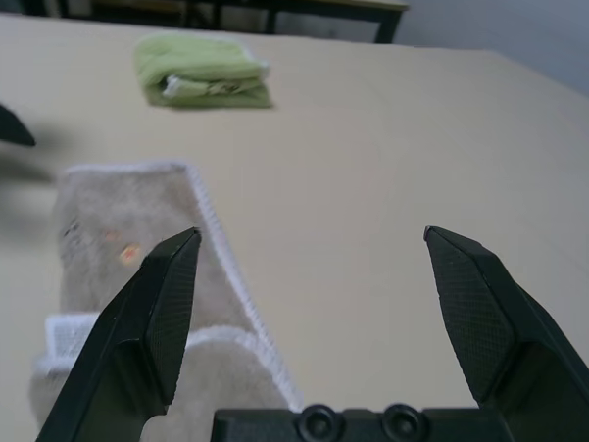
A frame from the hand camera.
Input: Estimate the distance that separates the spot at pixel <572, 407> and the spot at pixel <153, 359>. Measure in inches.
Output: 3.2
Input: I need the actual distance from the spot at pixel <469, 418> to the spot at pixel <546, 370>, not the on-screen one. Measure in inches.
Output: 1.0
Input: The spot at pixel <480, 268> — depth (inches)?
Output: 3.8
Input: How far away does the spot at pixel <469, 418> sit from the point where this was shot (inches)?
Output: 2.5
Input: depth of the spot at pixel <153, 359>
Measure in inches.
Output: 3.2
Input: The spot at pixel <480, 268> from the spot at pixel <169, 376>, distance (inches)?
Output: 3.2
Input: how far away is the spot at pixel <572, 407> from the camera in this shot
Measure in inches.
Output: 2.8
